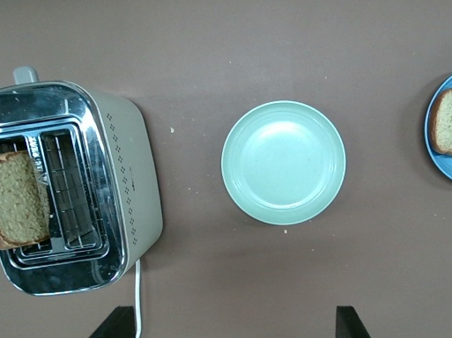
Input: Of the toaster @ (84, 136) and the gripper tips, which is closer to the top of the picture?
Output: the toaster @ (84, 136)
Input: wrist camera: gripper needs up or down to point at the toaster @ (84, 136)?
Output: up
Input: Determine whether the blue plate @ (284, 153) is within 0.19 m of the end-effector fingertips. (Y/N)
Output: N
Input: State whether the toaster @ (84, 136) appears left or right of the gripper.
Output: left
